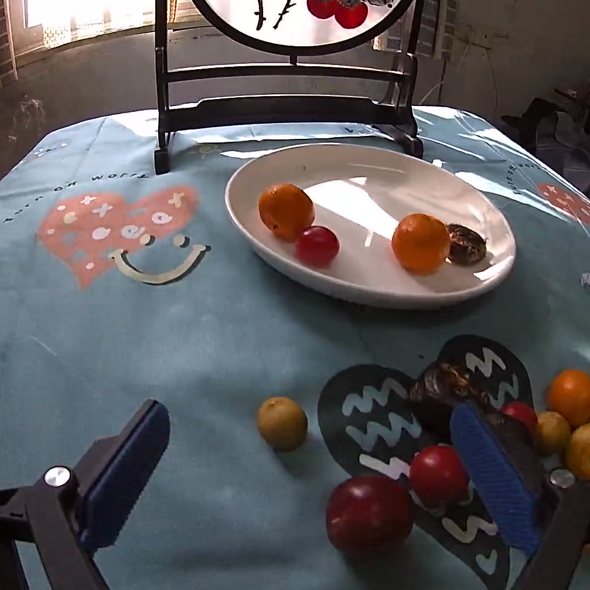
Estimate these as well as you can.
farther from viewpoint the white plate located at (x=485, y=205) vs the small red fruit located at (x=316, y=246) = the white plate
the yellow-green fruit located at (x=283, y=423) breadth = 0.9 inches
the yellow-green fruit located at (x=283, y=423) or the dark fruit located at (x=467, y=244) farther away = the dark fruit
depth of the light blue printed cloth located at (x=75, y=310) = 8.4 inches
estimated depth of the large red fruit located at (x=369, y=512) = 4.9 inches
